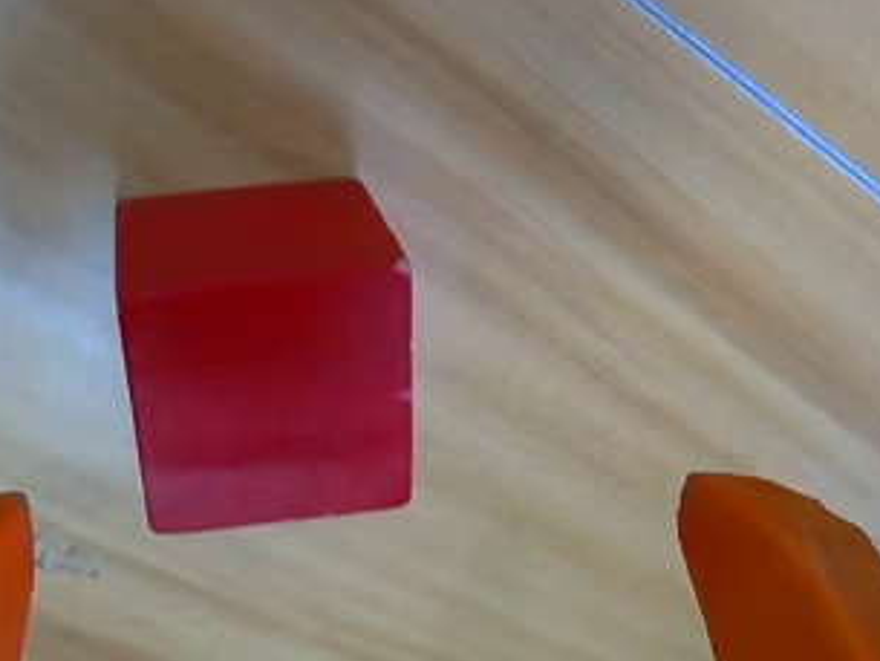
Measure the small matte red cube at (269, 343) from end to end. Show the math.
Actual size ≈ 5.2 cm
Endpoints: (253, 189), (289, 517)
Size in pixels = √((289 - 253)² + (517 - 189)²) = 330 px
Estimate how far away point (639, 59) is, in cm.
18.2
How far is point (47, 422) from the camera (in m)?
0.20
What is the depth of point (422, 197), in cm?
19.0
